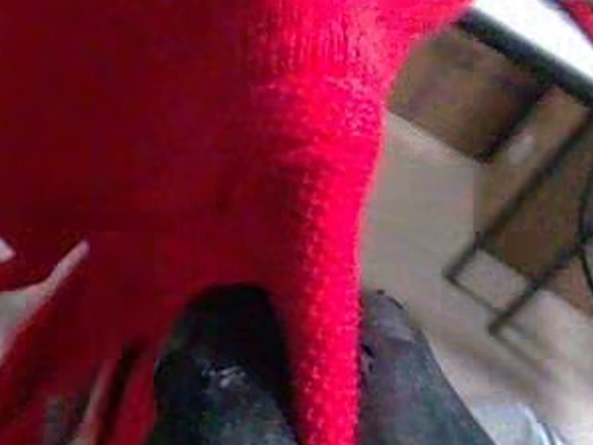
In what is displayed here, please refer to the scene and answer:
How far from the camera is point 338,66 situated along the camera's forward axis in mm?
79

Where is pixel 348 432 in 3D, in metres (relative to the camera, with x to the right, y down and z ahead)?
(0.004, 0.017, 0.065)

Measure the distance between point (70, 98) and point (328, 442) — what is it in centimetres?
6.1

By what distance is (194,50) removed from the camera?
0.292 ft

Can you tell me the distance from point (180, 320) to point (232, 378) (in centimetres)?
1.2

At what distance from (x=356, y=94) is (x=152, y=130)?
31 millimetres

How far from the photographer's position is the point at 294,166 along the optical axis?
0.234ft

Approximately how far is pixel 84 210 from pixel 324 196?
0.061 meters

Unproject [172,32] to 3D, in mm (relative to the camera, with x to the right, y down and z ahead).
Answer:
(-14, -21, 91)

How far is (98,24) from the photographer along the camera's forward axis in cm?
9.6

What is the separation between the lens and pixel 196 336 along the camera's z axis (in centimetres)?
7.0

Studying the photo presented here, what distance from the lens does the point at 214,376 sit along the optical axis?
0.065 meters

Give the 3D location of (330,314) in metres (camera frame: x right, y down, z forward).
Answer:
(0.003, 0.008, 0.066)

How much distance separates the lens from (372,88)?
8.1 cm

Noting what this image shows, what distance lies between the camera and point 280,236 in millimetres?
70

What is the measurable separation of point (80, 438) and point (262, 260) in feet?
0.232

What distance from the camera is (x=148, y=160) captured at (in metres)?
0.102

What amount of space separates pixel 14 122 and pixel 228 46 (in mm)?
40
